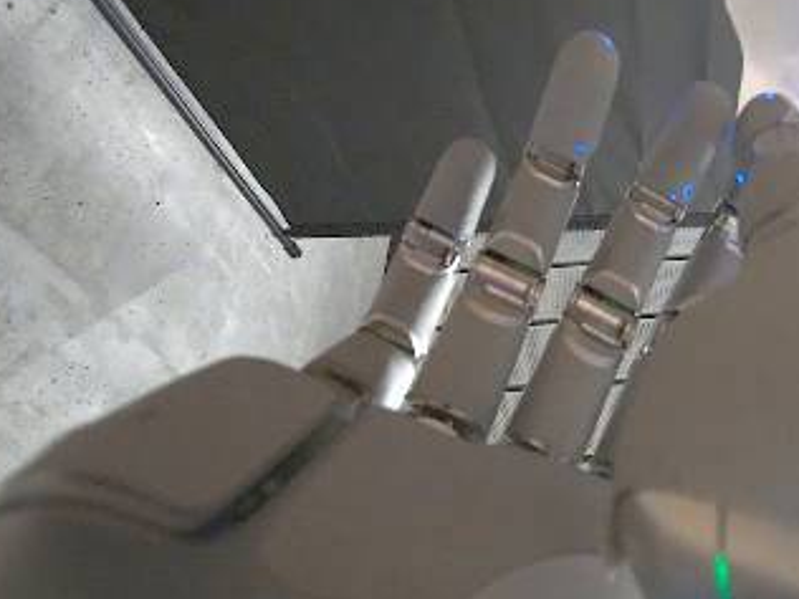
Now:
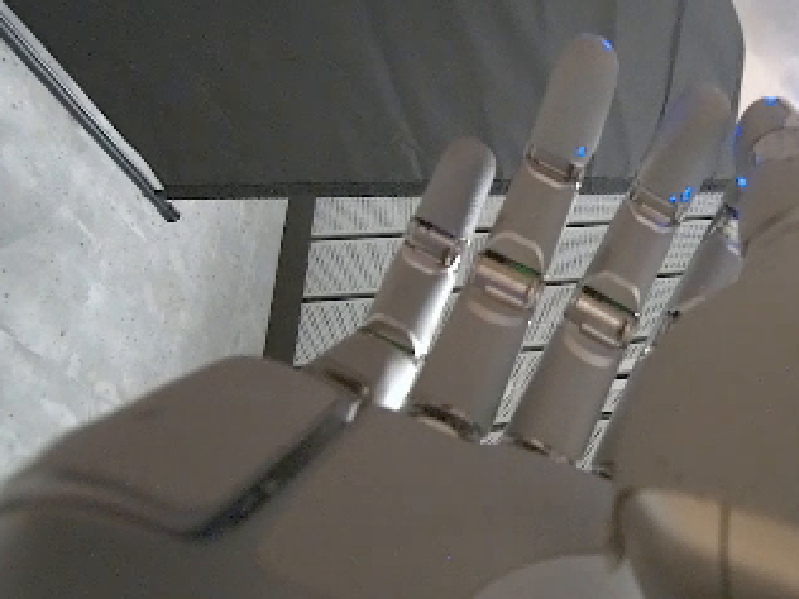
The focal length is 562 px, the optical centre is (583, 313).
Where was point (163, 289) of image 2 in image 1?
[283, 319]
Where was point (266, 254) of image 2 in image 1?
[370, 287]
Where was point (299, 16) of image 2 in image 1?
[414, 70]
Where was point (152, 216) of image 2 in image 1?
[278, 252]
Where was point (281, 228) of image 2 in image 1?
[383, 264]
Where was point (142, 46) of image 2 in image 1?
[280, 104]
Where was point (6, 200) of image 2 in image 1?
[165, 240]
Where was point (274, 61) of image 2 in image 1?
[390, 112]
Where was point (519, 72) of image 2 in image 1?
[612, 112]
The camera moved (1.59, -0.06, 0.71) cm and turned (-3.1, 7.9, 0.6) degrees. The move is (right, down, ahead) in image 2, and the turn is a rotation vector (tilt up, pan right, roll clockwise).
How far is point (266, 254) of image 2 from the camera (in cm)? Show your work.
Same point in image 1: (370, 287)
Lens distortion: small
Without the rotation = (370, 287) rotated by (3.1, -7.9, -0.6) degrees = (274, 256)
Shift in x = 274 - 266 = 8 px, too small to triangulate
Depth by eye ≈ 149.6 cm
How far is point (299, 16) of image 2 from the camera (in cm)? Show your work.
Same point in image 1: (414, 70)
Lens distortion: small, but non-square pixels can throw off triangulation
Depth by eye ≈ 64.3 cm
